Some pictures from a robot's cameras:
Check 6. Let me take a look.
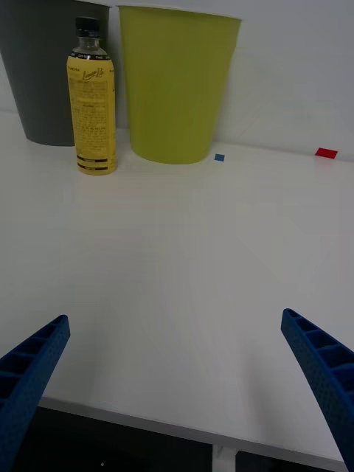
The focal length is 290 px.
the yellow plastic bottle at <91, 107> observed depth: 40.4 centimeters
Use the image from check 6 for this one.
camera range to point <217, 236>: 36.0 centimeters
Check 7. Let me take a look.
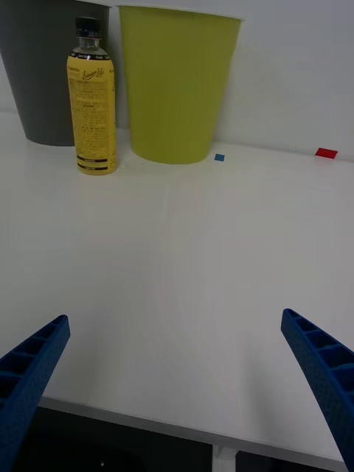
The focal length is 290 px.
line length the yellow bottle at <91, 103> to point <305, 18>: 43.2 centimeters
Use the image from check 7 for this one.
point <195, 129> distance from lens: 50.4 centimeters
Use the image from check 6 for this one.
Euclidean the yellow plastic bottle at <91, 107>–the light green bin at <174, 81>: 13.7 centimeters
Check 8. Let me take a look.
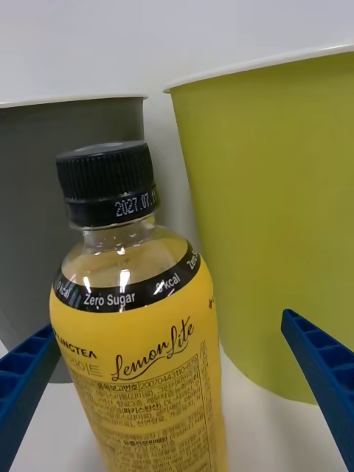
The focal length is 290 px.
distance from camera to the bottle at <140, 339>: 8.7 centimeters
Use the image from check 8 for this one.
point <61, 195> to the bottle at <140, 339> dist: 12.5 centimeters
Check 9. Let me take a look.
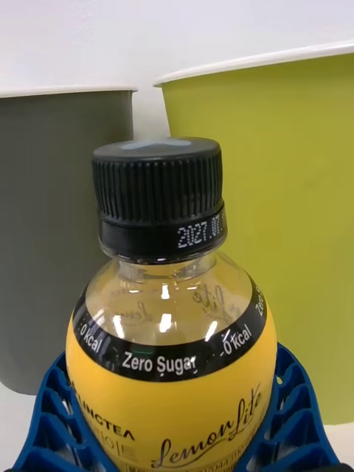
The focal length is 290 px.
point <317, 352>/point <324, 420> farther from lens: point <324, 420>
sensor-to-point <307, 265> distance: 13.9 centimeters
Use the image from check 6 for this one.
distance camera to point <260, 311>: 26.7 centimeters
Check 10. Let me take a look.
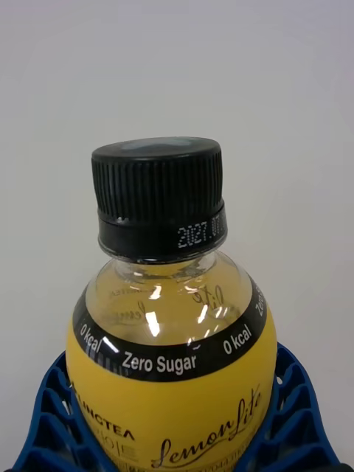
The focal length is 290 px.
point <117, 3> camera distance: 26.0 centimeters
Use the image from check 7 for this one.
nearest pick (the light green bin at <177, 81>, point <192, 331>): point <192, 331>
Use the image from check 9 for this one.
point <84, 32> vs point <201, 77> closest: point <201, 77>
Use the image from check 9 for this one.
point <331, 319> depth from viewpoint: 15.3 centimeters
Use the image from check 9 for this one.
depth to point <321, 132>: 10.5 centimeters
